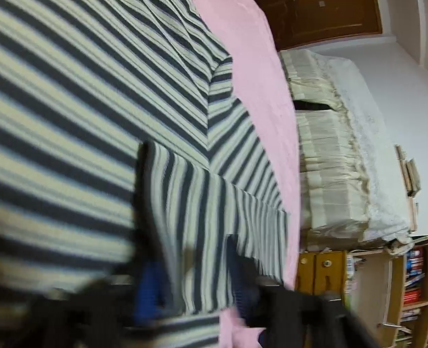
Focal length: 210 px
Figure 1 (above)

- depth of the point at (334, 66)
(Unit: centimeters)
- Looks like 142.0 cm.
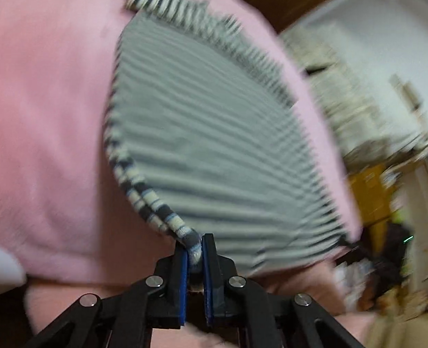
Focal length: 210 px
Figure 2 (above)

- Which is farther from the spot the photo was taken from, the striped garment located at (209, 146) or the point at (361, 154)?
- The point at (361, 154), by depth.
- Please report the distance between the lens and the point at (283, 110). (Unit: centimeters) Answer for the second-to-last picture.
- Estimated at 48.2 cm.
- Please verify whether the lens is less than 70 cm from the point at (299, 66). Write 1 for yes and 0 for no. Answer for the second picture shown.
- 0
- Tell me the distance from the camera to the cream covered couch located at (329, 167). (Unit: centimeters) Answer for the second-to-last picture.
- Approximately 100.0 cm.
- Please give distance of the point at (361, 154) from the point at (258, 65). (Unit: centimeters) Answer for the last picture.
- roughly 115.2 cm
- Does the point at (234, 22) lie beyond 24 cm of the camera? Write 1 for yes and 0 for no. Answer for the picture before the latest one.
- 1
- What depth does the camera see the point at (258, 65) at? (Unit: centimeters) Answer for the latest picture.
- The depth is 48.0 cm.
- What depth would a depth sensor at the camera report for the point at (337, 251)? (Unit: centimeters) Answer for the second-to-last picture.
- 92.1 cm from the camera.
